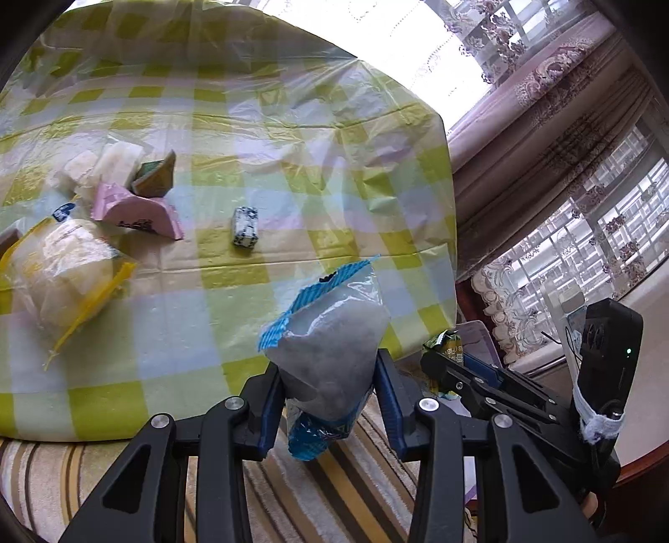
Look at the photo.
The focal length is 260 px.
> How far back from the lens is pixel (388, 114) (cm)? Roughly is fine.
36 centimetres or so.
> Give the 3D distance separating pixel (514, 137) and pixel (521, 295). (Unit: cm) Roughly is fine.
They're about 107 centimetres apart.
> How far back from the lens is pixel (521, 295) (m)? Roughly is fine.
1.36 metres.
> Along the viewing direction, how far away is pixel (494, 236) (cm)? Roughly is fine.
Depth: 133 centimetres.
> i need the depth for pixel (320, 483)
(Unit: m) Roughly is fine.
Approximately 0.11 metres.
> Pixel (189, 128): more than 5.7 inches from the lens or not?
Yep
